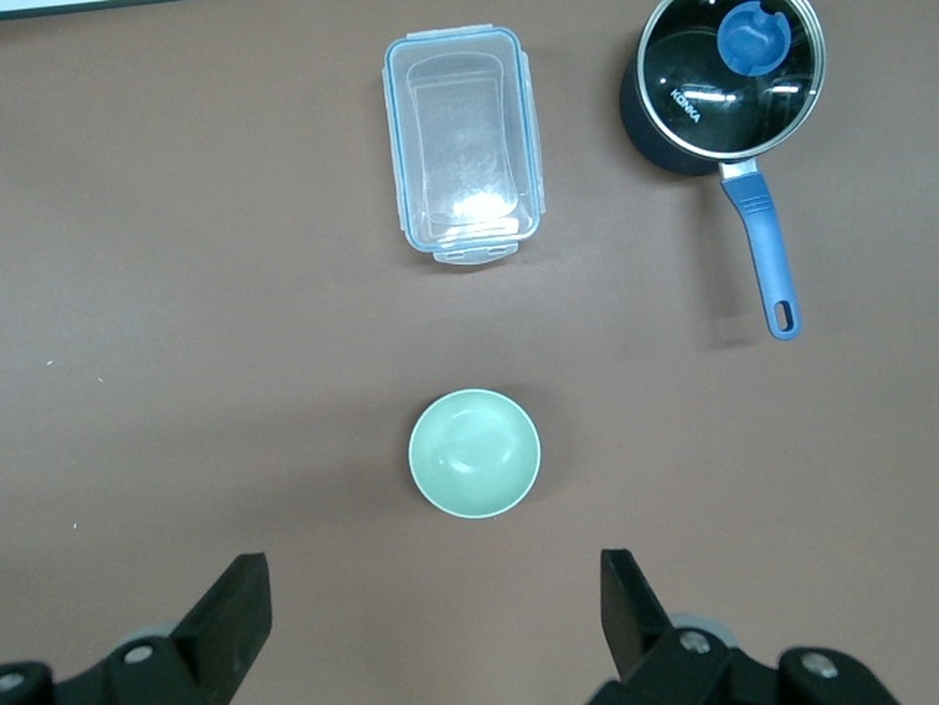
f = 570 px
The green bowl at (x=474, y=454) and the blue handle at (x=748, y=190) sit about 385 mm from each other.
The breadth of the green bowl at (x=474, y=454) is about 140 mm.
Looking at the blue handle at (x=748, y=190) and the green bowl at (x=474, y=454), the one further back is the green bowl.
